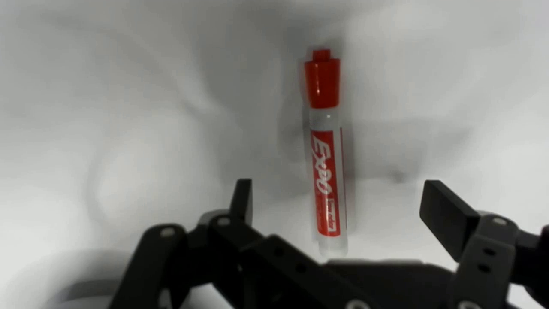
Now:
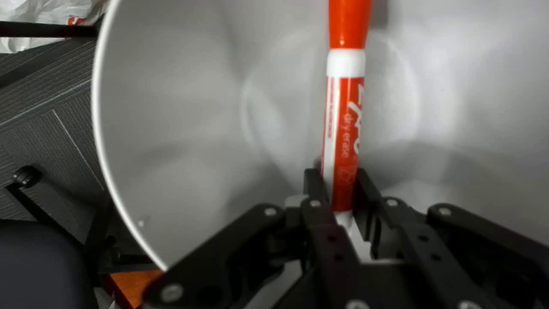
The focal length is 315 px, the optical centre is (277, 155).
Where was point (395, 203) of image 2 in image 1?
on the gripper
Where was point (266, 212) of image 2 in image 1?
on the gripper
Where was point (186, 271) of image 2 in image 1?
on the gripper
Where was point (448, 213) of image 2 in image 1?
on the gripper
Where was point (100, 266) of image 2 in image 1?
out of view
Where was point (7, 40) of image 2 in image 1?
out of view
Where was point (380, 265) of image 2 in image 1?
on the gripper
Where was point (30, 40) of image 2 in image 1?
out of view
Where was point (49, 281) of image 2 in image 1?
out of view
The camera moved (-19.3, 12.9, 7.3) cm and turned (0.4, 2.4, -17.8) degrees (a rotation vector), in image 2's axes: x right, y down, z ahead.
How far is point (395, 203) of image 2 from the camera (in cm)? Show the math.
Same point in image 1: it moves with the camera, so can't triangulate
Estimated depth ≈ 12.7 cm
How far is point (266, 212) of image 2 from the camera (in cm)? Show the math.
Same point in image 1: it moves with the camera, so can't triangulate
Estimated depth ≈ 11.8 cm
